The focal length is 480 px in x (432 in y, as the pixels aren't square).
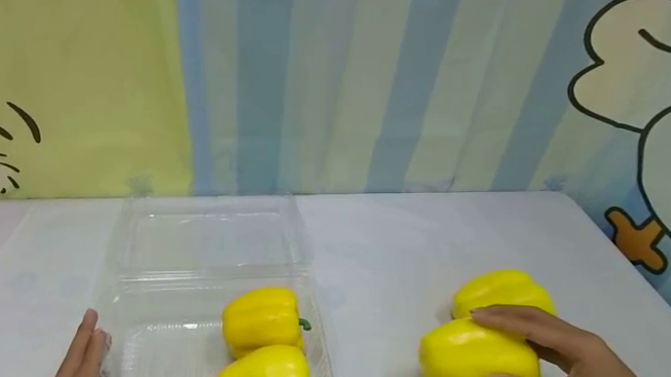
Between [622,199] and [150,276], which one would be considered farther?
[622,199]

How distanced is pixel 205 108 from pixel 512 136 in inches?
16.42

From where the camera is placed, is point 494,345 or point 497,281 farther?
point 497,281

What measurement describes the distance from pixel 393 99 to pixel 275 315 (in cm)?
32.7

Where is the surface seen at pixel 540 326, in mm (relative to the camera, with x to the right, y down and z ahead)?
(160, 122, 421)

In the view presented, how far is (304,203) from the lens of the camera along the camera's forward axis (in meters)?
0.68

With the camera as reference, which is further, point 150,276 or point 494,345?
point 150,276

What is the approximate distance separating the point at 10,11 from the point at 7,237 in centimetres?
30.8

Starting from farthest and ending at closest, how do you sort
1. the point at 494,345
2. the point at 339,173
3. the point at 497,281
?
the point at 339,173 → the point at 497,281 → the point at 494,345

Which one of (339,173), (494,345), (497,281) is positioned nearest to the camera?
(494,345)

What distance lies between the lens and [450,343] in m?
0.43

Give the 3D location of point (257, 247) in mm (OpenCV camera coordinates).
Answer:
(-99, 83, 600)

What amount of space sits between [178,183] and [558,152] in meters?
0.53

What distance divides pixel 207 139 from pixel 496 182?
0.43 metres

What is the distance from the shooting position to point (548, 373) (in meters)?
0.45

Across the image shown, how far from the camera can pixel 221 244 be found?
1.941ft

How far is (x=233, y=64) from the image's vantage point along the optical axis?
0.53 m

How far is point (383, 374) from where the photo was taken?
19.47 inches

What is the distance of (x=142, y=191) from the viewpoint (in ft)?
2.08

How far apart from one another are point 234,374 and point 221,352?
0.09 m

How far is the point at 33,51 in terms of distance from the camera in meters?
0.47

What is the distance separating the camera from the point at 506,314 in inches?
16.91

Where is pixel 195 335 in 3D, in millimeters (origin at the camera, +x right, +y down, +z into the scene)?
(-147, 171, 488)
